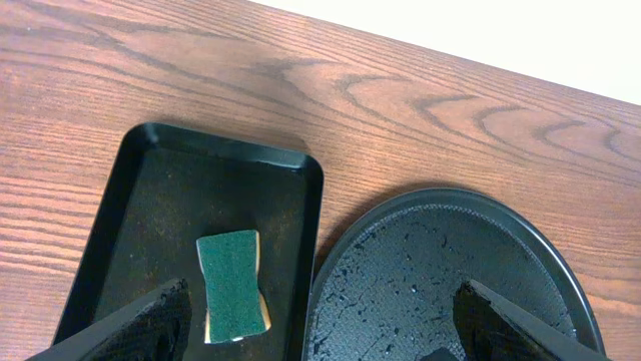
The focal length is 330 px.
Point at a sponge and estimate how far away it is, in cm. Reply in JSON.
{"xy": [236, 320], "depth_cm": 27.8}
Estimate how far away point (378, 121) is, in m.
0.420
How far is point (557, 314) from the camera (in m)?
0.392
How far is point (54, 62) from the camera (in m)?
0.337
